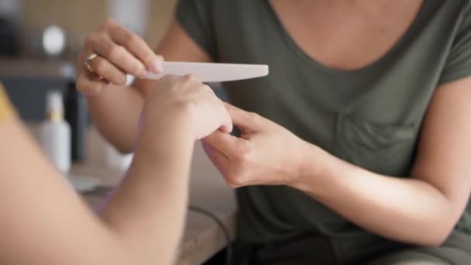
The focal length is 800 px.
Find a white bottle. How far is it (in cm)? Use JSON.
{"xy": [56, 133], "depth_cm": 137.2}
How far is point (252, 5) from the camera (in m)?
1.187
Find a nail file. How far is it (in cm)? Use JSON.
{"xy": [211, 70], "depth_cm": 98.9}
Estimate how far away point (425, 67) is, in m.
1.101
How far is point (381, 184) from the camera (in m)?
1.060
